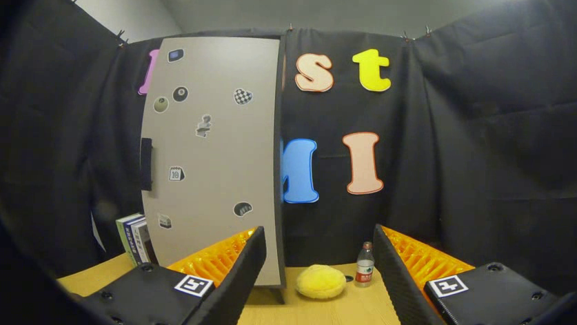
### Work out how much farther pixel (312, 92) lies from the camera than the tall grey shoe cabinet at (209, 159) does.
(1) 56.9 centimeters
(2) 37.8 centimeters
(2)

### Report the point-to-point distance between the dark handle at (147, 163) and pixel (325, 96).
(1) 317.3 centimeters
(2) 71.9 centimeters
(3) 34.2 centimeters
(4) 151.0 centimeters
(2)

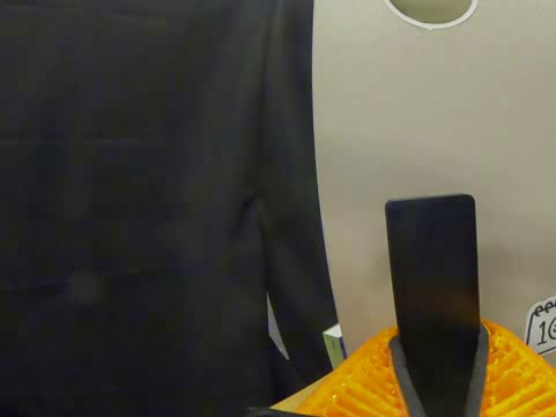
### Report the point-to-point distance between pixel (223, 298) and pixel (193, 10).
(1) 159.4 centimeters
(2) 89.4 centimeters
(2)

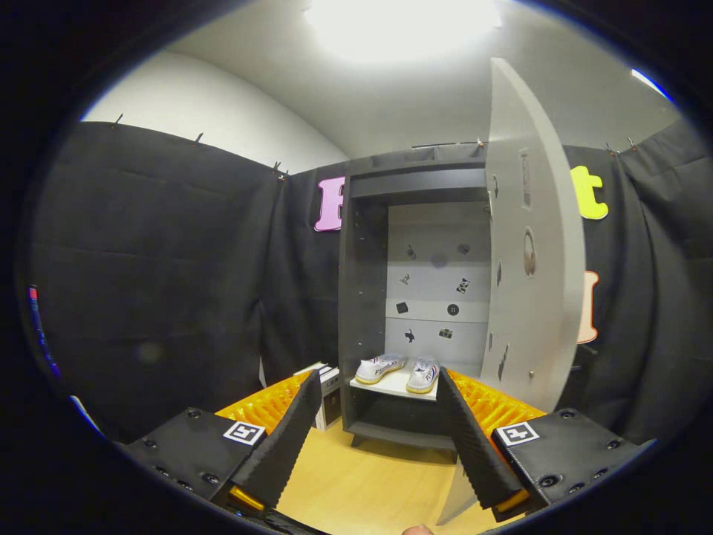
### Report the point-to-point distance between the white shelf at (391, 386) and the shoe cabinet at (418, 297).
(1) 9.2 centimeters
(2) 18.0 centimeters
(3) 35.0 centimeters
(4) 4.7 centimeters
(3)

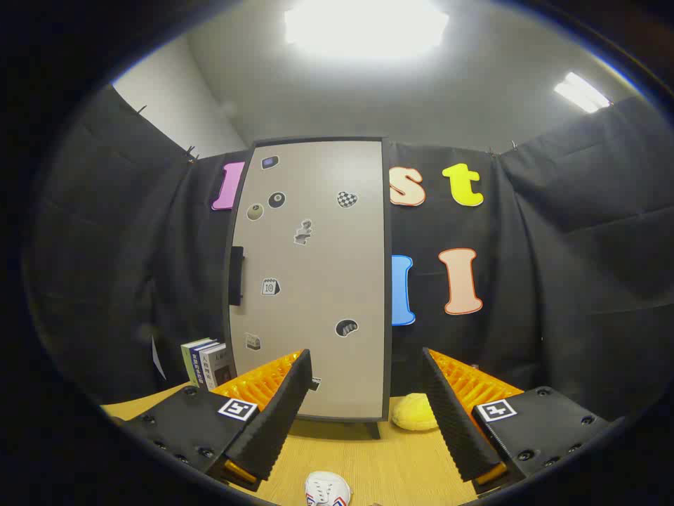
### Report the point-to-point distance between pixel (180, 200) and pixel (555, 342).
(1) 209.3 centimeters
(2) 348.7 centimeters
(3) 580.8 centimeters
(1)

